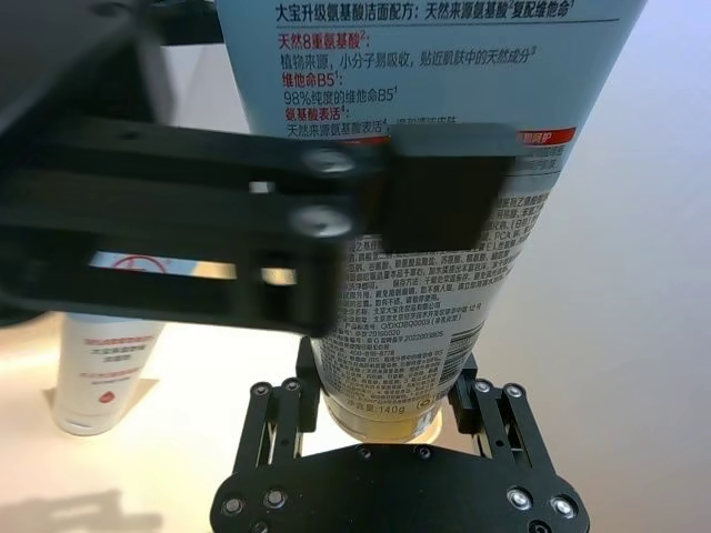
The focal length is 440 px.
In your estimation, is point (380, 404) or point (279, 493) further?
point (380, 404)

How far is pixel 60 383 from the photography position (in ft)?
0.955

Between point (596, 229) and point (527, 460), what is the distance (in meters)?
0.249

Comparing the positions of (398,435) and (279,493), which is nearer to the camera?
(279,493)

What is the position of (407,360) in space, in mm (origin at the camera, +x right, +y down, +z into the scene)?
(13, 25, 118)

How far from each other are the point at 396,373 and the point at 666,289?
0.884ft

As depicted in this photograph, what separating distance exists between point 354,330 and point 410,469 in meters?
0.041

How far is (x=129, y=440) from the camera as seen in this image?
0.329 meters

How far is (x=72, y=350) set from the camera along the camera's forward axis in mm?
269

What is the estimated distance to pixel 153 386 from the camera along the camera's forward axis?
14.69 inches

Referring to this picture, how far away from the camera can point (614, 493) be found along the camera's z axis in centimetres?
32.9

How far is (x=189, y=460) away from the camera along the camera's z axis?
340mm

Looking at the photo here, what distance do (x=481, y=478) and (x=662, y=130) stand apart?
0.292 meters

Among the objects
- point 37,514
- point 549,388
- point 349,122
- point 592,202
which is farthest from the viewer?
point 549,388

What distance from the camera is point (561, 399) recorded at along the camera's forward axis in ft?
1.146

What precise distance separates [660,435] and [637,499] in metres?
0.053

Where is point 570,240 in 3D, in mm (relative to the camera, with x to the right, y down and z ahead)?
(165, -20, 337)

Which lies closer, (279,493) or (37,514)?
(279,493)

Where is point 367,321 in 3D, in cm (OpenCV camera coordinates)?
(0.2, 1.3, 10.7)

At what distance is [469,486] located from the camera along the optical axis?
11.1 centimetres

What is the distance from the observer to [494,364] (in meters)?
0.385

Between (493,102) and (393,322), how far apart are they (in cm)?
5.5

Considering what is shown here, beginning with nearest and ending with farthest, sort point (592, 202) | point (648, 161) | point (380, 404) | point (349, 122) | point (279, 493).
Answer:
1. point (349, 122)
2. point (279, 493)
3. point (380, 404)
4. point (648, 161)
5. point (592, 202)
